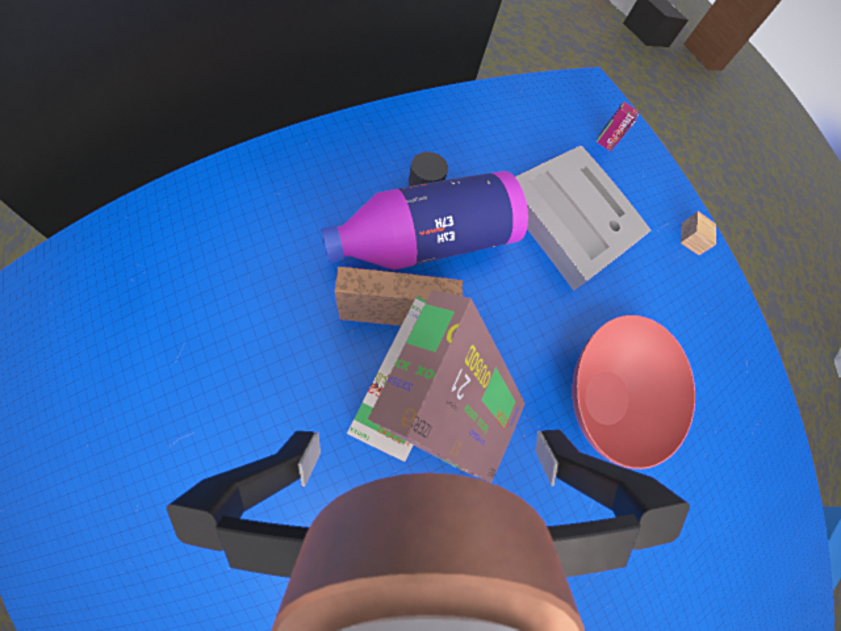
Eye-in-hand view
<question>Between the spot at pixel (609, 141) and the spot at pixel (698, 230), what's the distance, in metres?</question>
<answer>0.158 metres</answer>
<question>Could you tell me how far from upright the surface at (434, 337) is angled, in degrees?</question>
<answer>57°</answer>
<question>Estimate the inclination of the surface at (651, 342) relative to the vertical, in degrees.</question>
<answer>30°</answer>
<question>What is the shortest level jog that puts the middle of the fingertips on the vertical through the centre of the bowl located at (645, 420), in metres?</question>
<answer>0.207 metres</answer>
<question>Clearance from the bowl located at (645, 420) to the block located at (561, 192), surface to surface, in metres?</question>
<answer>0.052 metres</answer>
